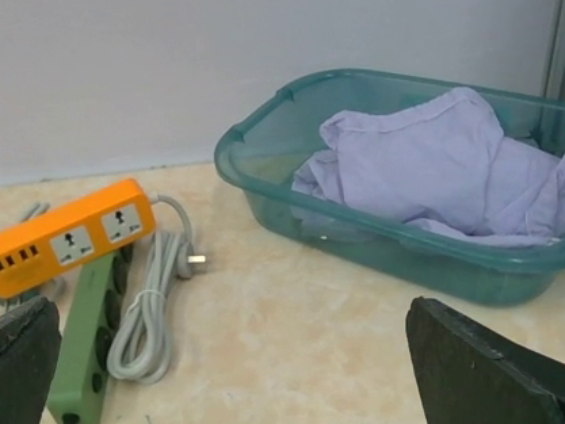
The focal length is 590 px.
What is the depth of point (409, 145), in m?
0.551
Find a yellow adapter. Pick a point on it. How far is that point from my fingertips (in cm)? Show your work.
Where the fingertips would meet: at (236, 308), depth: about 14.9 cm
Yellow adapter: at (106, 220), depth: about 53.5 cm
Forward = object depth - fingertip depth = 53.5 - 14.9 = 38.6 cm
Right of the fingertips: about -12.9 cm
Down from the fingertips: about -2.7 cm
Total distance = sqrt(forward^2 + right^2 + down^2) = sqrt(38.6^2 + (-12.9)^2 + (-2.7)^2) = 40.8 cm
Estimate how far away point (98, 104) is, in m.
0.735
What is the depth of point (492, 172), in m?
0.518
